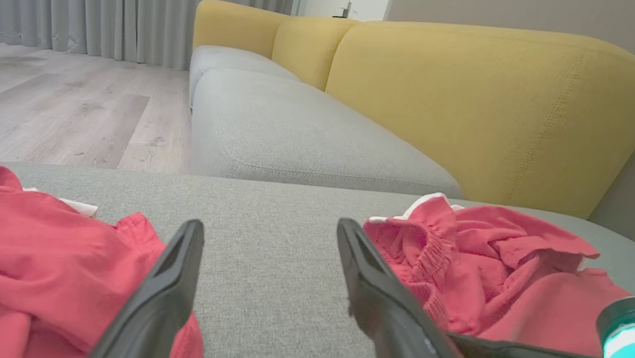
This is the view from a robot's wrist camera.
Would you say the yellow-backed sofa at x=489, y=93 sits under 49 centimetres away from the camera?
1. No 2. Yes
1
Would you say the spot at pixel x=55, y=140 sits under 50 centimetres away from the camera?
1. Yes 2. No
2
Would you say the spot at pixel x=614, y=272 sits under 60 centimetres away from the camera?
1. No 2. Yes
2
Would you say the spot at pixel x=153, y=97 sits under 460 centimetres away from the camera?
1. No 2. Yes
2
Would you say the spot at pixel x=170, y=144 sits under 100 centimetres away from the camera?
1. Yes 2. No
2
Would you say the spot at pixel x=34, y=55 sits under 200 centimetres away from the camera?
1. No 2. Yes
1
